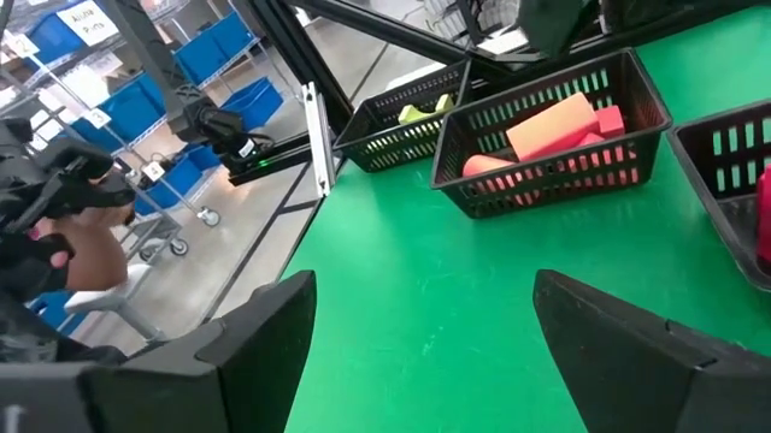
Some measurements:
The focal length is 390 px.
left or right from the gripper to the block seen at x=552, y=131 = Right.
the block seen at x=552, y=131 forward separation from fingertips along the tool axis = 18.5 cm.
